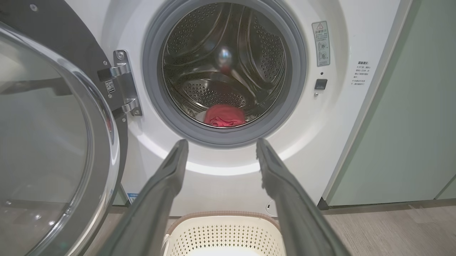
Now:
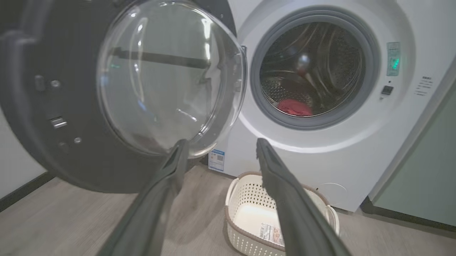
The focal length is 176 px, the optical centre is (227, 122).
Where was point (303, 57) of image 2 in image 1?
[223, 51]
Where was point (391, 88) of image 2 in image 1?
[325, 81]
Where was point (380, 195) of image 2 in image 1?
[333, 193]
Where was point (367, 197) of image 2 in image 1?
[321, 198]
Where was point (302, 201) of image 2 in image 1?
on the gripper
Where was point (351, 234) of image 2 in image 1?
hidden
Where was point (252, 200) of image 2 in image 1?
[197, 244]
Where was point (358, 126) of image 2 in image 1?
[296, 130]
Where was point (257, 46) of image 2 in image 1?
[142, 46]
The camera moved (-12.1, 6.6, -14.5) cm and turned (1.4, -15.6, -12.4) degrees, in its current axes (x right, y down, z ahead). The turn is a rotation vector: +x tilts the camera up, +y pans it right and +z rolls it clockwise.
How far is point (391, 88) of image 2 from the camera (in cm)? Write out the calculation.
In image 1: (325, 81)
Lens distortion: too large to triangulate
Estimated depth ~ 43.6 cm
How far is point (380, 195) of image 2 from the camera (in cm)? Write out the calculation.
In image 1: (333, 193)
Lens distortion: too large to triangulate
Estimated depth ~ 57.3 cm
